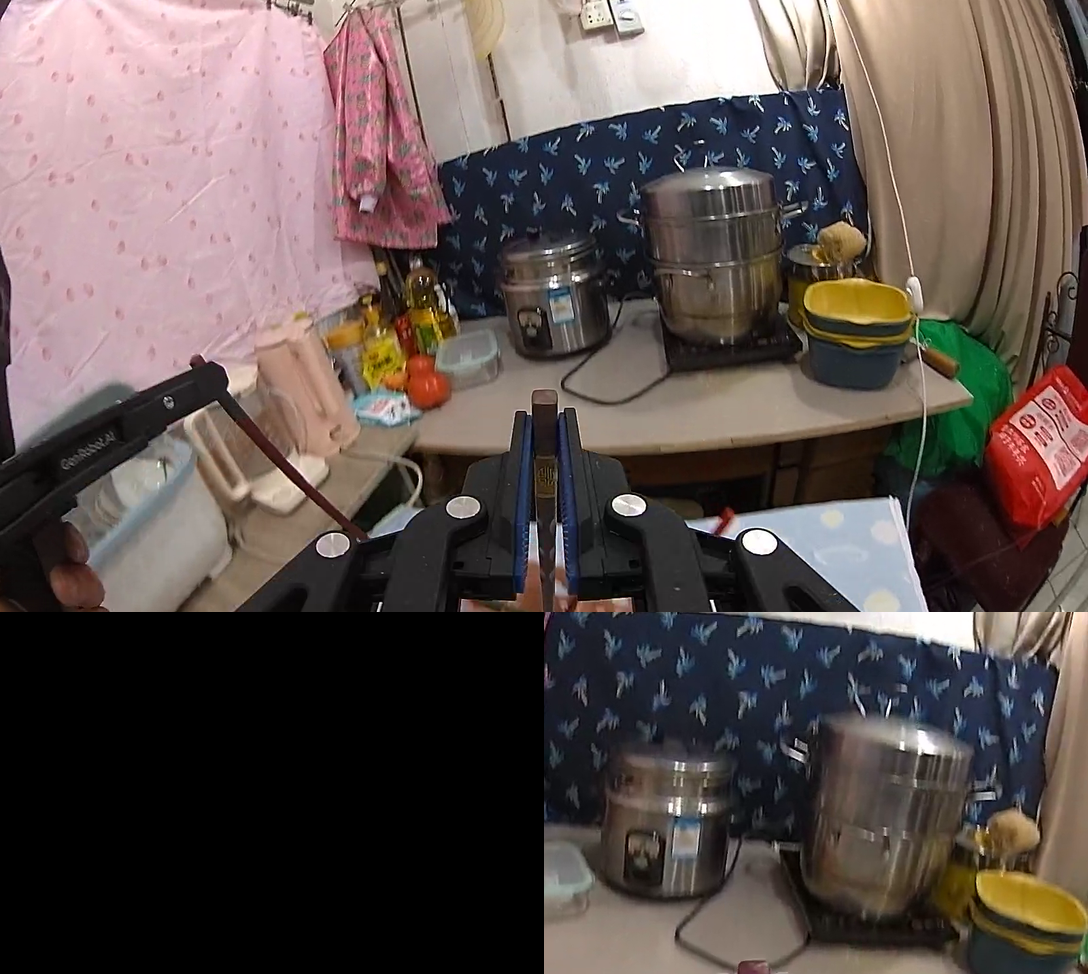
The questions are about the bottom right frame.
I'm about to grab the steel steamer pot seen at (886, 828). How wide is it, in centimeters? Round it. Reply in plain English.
The real-world width of the steel steamer pot seen at (886, 828) is close to 26 cm.
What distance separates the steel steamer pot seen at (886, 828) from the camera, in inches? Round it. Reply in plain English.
The steel steamer pot seen at (886, 828) has a depth from the camera of 32 in.
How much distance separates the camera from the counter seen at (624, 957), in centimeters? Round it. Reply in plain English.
The estimated depth of the counter seen at (624, 957) from the camera is 77 cm.
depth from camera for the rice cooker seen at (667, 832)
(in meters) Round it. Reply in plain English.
The rice cooker seen at (667, 832) has a depth from the camera of 0.88 m.
